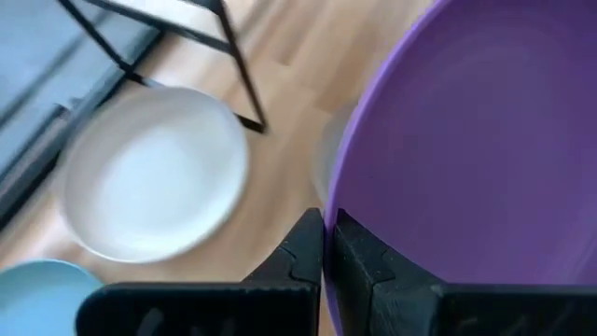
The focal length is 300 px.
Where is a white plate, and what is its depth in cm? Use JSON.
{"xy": [152, 178], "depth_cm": 34.1}
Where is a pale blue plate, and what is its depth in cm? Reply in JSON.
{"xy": [47, 286], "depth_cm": 29.0}
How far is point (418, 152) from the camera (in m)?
0.119
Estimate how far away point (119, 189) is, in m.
0.338
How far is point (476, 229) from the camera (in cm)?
13.9
